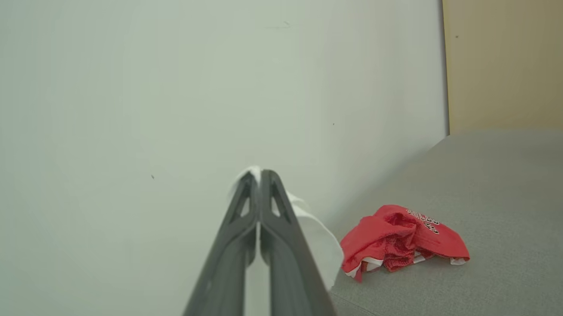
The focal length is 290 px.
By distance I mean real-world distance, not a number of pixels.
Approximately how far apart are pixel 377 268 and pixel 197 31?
0.582 meters

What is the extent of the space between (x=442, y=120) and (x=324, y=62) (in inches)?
36.52

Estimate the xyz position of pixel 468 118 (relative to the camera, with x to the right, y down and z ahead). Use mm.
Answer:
(791, -168, 1284)

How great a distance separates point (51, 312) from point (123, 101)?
376 millimetres

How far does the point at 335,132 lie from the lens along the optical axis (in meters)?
0.925

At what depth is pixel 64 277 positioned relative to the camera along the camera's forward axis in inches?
17.21

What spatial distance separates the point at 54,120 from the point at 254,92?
0.414 metres

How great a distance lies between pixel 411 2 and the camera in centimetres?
123.3

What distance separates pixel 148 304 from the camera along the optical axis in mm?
535

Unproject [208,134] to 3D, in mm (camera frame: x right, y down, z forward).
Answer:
(-157, -52, 620)

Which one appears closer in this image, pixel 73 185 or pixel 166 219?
pixel 73 185

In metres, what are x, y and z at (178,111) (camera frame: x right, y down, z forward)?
(-0.206, -0.095, 0.570)

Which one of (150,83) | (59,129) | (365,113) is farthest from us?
(365,113)

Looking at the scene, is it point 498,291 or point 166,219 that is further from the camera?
point 166,219

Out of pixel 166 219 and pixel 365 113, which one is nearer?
pixel 166 219

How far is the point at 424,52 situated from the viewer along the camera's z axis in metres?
1.346

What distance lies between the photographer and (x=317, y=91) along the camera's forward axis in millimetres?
858

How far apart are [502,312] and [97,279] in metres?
0.643

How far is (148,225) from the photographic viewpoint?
53.4cm

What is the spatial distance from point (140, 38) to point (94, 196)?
295 millimetres

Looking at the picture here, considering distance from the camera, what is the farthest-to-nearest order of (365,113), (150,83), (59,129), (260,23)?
(365,113) > (260,23) > (150,83) > (59,129)

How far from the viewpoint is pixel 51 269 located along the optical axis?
424mm

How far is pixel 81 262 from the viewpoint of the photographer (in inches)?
17.87
